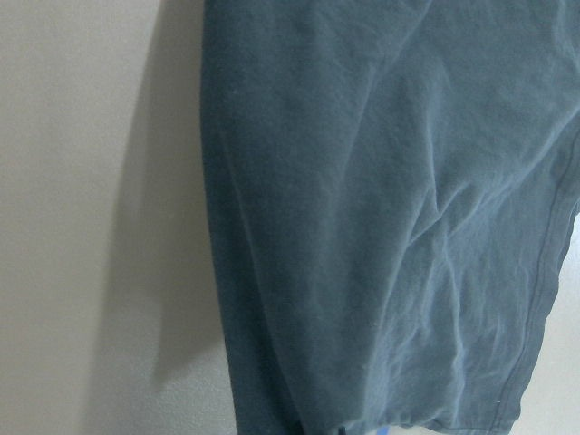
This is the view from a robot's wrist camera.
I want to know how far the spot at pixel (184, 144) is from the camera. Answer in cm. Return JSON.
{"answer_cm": 17.7}
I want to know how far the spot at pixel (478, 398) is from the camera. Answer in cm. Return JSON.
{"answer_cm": 31.8}
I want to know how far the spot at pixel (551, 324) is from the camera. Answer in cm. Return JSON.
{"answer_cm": 37.0}
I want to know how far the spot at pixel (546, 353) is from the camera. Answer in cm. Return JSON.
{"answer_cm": 37.0}
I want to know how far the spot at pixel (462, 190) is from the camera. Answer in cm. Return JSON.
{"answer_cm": 26.0}
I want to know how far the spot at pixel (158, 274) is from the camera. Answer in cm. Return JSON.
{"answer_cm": 17.7}
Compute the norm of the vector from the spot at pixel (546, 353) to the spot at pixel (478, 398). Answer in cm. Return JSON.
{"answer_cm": 9.9}
